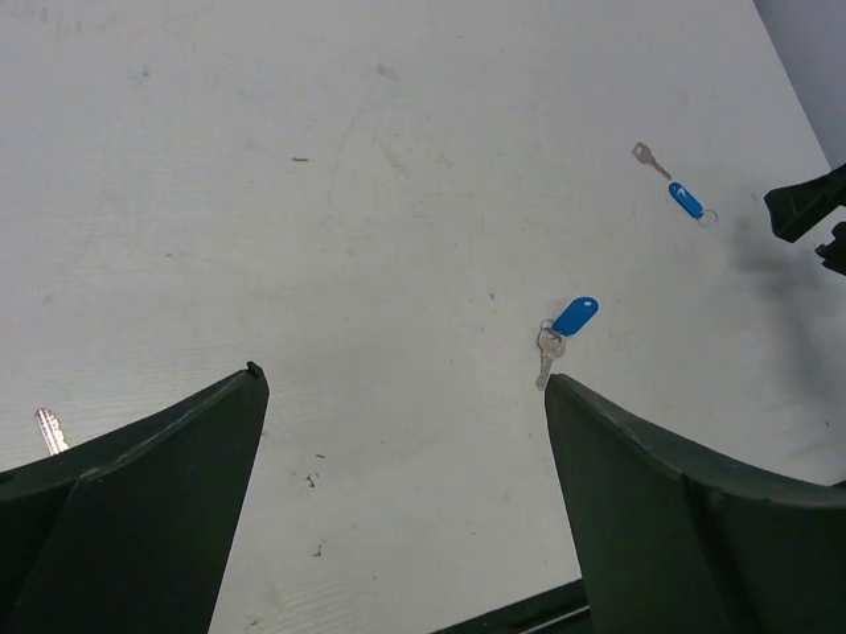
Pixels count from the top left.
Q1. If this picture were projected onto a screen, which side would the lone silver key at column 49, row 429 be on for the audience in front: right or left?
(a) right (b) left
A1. b

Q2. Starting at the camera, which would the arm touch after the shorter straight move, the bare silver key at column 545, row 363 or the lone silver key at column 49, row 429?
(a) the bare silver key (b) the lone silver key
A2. b

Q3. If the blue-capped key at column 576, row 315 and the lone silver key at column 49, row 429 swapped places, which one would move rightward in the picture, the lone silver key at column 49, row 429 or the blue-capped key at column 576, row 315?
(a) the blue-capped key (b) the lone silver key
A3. b

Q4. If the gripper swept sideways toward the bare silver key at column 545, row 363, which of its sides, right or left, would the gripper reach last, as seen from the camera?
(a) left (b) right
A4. b

